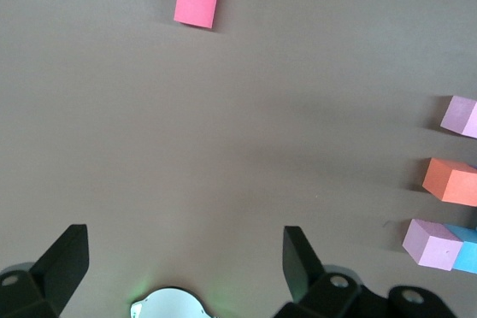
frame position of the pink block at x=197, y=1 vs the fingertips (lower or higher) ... higher
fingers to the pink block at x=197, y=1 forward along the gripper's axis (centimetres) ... 38.8
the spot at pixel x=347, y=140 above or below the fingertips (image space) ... above
